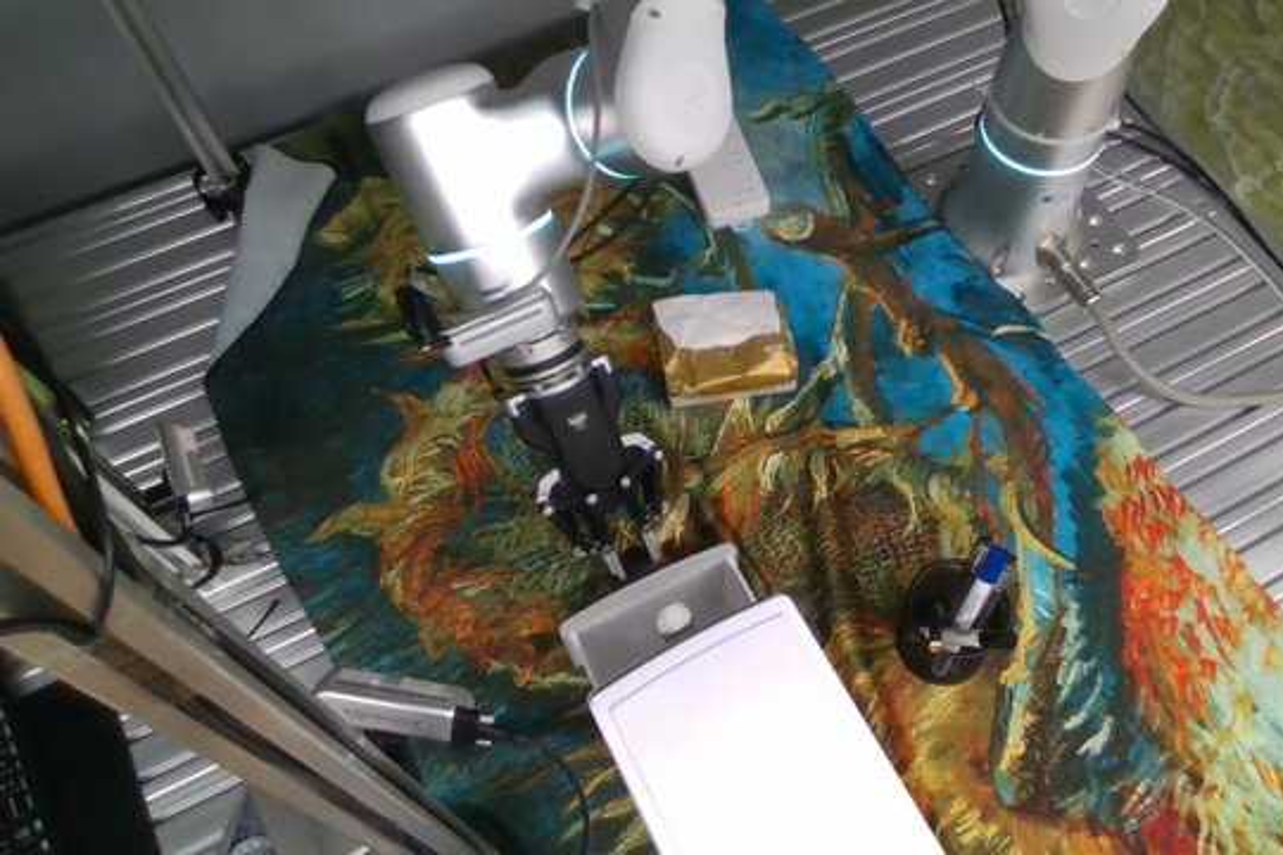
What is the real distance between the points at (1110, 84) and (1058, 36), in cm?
8.1
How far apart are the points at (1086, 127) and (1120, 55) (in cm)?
8.8
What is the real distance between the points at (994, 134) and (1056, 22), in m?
0.17
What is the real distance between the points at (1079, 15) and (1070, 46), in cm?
3.5
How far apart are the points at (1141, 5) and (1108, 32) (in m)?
0.04
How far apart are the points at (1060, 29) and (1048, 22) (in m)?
0.01
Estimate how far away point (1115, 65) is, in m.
0.96
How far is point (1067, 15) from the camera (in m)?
0.91
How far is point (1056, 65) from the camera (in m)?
0.96
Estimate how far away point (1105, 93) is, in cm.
99.3
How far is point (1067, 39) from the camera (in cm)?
93.4
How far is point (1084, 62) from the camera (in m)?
0.95
